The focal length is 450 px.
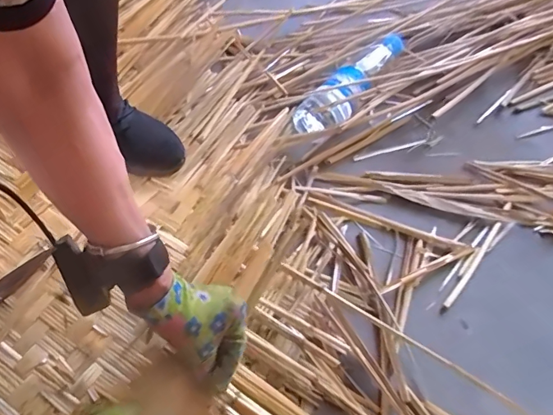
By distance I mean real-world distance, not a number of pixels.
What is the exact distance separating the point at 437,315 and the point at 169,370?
1.086ft

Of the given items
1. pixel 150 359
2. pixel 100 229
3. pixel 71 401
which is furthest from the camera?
pixel 150 359

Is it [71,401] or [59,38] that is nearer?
[59,38]

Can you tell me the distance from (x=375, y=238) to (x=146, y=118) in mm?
341

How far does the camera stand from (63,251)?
36.5 centimetres

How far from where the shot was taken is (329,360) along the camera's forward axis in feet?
1.614

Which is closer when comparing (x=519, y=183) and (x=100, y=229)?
(x=100, y=229)

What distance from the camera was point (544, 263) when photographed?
2.155 feet

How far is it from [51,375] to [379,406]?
1.127ft

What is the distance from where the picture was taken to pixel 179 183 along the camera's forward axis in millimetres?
565

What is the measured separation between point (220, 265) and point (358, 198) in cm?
23.9

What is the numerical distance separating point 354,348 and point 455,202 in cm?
28.2

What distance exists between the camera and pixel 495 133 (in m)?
0.790

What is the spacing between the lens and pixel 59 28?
257mm

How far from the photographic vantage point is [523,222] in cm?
69.2

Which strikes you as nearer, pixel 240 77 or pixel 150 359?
pixel 150 359

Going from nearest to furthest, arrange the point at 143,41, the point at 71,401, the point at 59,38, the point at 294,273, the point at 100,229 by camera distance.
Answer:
the point at 59,38 < the point at 100,229 < the point at 71,401 < the point at 294,273 < the point at 143,41

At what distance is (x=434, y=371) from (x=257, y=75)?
0.468 m

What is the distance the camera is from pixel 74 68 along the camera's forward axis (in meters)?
0.275

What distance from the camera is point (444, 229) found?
659 mm

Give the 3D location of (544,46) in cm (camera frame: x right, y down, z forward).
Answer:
(47.3, -29.2, 92.2)

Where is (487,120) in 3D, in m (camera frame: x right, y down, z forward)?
(0.331, -0.141, 0.807)

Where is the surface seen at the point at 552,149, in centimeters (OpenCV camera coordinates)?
(41.9, -8.9, 79.2)
